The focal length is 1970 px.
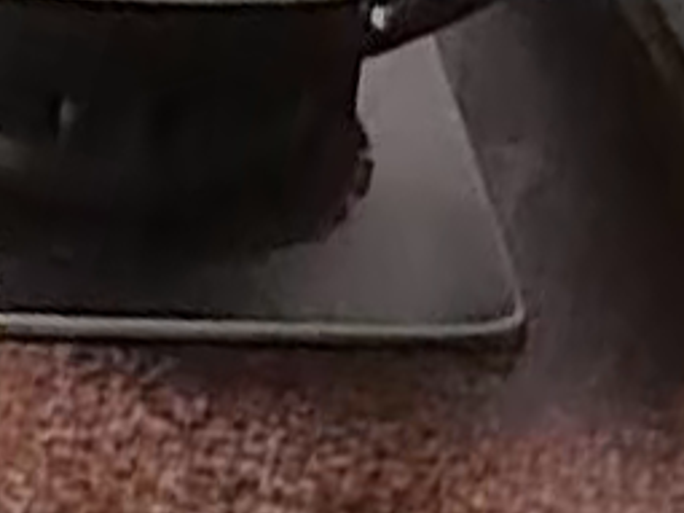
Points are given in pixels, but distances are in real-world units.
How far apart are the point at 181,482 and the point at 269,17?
0.565 feet

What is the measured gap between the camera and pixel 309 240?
2.959 ft

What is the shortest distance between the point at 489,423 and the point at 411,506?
0.070m

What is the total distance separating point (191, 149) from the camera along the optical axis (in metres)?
0.786

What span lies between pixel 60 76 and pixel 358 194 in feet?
0.734

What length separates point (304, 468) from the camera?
734 millimetres

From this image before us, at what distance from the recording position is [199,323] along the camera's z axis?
2.611ft

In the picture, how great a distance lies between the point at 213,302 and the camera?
0.807 meters

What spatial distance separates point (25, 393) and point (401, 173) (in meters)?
0.239

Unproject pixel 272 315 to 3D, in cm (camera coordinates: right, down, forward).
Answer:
(-2.8, 2.4, 80.1)

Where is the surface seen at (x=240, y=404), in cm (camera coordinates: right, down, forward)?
(-3.9, 5.7, 75.8)

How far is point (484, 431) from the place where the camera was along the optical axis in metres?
0.773

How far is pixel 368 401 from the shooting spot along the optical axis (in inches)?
30.77

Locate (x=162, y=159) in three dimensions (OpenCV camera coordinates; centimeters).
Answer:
(-7.3, -3.9, 80.0)

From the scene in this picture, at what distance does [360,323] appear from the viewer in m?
0.799

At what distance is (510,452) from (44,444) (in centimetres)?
17.8

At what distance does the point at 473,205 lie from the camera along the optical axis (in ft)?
2.705
